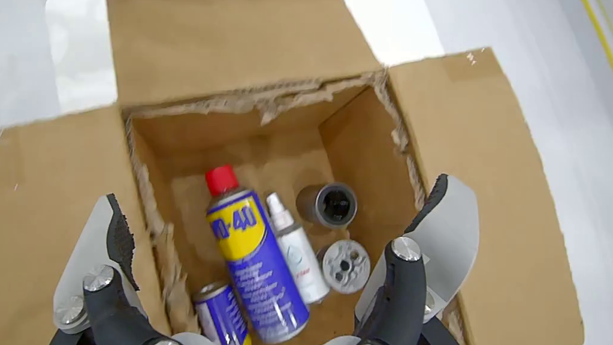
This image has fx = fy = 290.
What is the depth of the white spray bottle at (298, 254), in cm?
33.4
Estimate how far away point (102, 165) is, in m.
0.194
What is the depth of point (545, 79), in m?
1.470
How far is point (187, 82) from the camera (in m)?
0.225
